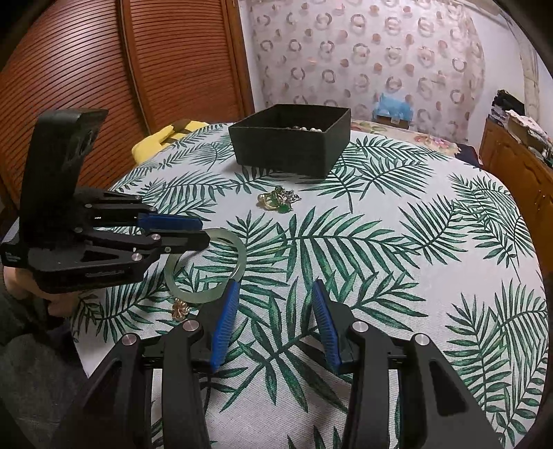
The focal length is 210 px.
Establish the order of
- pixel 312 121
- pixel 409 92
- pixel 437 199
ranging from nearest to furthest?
pixel 437 199 < pixel 312 121 < pixel 409 92

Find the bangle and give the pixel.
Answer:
[207,266]

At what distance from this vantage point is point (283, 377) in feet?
0.334

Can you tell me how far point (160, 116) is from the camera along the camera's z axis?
786 millimetres

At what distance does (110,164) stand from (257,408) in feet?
3.254

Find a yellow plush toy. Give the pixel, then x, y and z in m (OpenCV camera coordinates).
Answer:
[162, 140], at (-0.407, -0.335, 0.639)

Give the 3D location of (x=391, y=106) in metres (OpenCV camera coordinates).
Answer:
(1.061, -1.158, 1.487)

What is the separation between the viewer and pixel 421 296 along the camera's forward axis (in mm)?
121

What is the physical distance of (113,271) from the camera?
0.315 feet

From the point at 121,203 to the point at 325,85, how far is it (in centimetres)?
218.6

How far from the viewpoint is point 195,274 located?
0.530 feet

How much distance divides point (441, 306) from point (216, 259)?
180 mm

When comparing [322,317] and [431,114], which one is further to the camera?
[431,114]

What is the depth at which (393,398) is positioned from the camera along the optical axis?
0.079 meters

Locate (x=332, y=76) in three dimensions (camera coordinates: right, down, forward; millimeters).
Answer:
(545, -1508, 1589)

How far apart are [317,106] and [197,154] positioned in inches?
8.62

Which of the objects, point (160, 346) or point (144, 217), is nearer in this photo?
point (160, 346)

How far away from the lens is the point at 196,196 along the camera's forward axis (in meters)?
0.243

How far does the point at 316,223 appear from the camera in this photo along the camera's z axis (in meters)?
0.184
